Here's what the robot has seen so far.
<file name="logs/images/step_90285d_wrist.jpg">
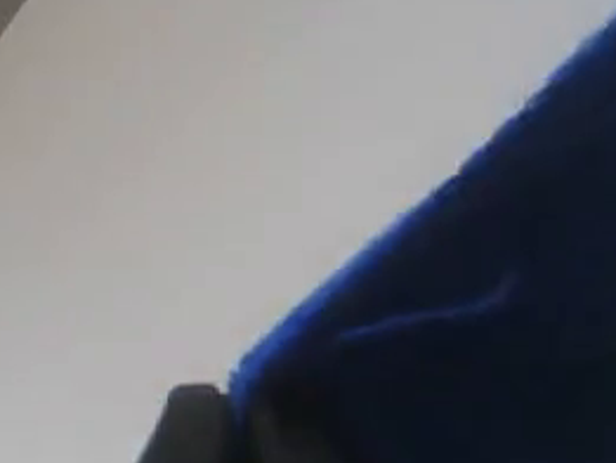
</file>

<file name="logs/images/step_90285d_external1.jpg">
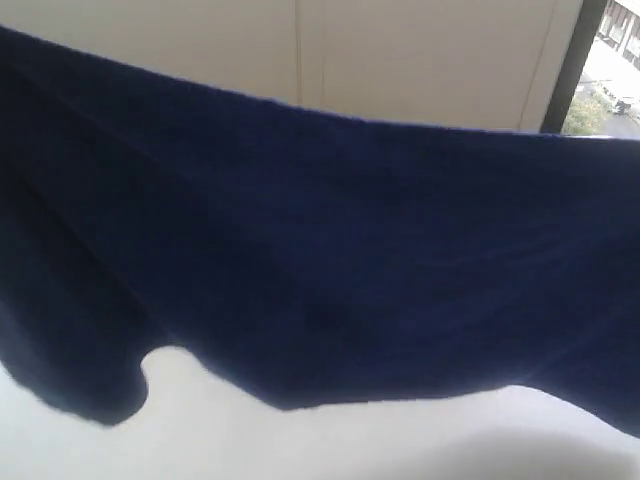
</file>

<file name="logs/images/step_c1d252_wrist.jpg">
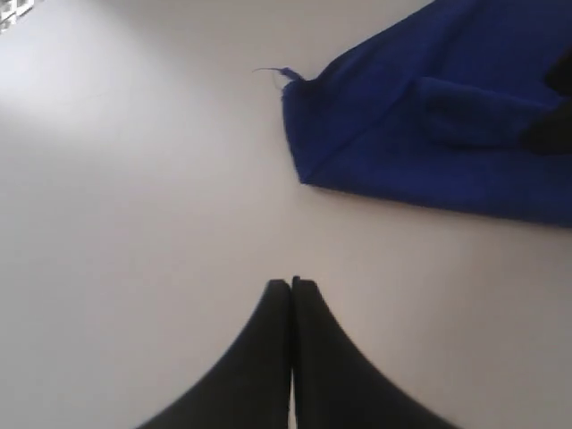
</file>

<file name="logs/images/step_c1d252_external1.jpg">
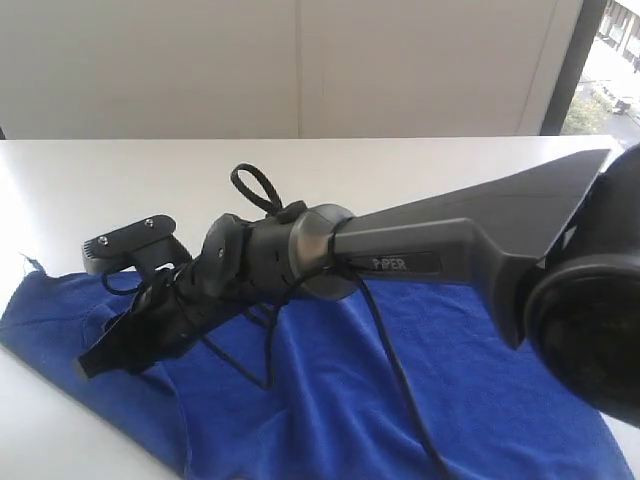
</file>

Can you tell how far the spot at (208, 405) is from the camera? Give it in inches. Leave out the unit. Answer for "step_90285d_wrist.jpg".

4.3

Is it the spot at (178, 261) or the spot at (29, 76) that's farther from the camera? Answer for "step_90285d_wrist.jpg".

spot at (29, 76)

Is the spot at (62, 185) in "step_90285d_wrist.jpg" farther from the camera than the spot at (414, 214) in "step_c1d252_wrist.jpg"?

yes

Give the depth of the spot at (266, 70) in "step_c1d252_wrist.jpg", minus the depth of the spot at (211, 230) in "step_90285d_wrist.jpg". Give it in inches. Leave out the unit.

-8.5

